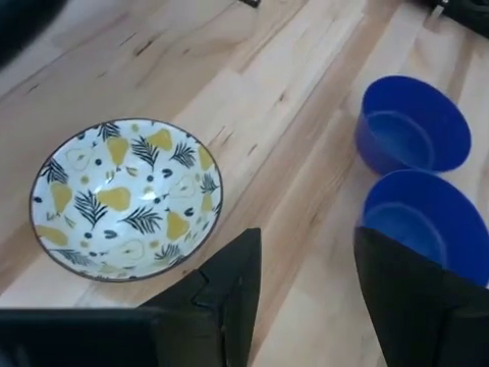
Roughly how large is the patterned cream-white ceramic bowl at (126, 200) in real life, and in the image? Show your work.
Physical size ≈ 12.0 cm
Edge pixels: (32, 200), (221, 200)
Size in the image = 221 - 32 = 189 px
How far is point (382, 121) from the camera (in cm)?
38.0
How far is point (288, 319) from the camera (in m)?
0.263
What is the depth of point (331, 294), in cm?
28.0
